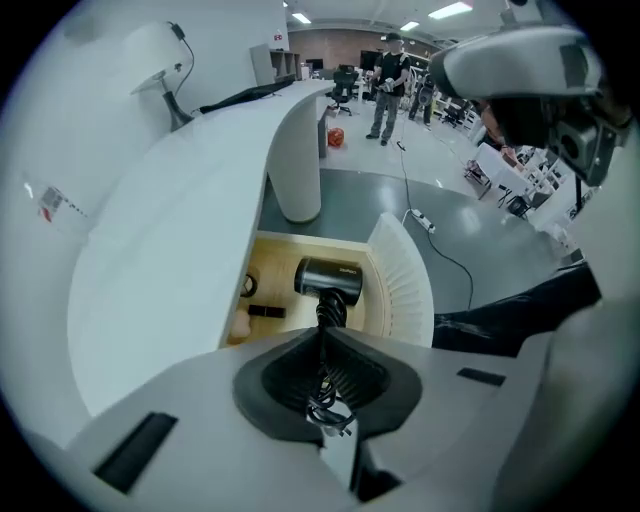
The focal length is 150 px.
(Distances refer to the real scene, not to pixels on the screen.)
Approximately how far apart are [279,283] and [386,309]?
0.21 meters

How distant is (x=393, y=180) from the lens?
3.834 feet

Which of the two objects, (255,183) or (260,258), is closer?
(255,183)

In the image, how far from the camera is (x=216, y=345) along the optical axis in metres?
0.07

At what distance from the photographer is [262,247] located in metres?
0.28

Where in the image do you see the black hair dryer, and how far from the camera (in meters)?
(329, 277), 0.255 meters

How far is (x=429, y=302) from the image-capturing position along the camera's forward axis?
135 millimetres

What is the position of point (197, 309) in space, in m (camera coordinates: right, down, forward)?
(-0.077, 0.034, 0.078)

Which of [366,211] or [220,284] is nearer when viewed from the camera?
[220,284]

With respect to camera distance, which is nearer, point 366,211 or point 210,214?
point 210,214

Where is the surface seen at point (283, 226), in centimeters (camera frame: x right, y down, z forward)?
(-24.3, -20.1, 99.1)

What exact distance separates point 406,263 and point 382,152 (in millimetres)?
2013

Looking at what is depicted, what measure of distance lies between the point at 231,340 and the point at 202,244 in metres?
0.22

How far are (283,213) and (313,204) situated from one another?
209 mm

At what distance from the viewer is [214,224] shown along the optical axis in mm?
104

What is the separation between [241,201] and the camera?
0.368ft

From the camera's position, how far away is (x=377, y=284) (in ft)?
0.72

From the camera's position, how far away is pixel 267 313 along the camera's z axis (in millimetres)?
270

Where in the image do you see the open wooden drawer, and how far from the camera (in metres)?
[268, 263], 0.329 metres
